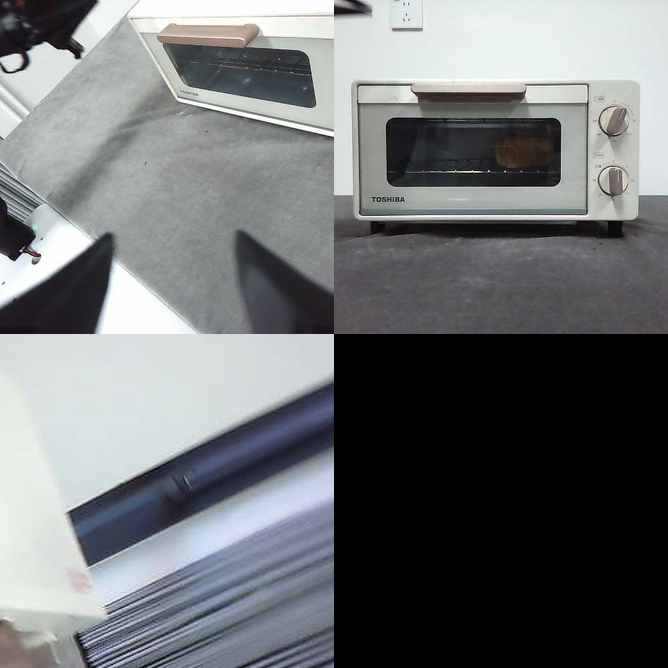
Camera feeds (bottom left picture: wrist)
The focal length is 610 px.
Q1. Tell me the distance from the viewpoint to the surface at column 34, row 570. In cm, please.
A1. Approximately 32.9 centimeters.

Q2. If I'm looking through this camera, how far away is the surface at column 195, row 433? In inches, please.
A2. It's about 59.0 inches away.

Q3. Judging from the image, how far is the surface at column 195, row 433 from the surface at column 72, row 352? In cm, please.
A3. The distance is about 52.1 centimeters.

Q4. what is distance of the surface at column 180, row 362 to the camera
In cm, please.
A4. Roughly 120.0 centimeters.

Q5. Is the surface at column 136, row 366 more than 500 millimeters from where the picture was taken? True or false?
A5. True

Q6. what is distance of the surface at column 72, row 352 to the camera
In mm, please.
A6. Roughly 1038 millimeters.

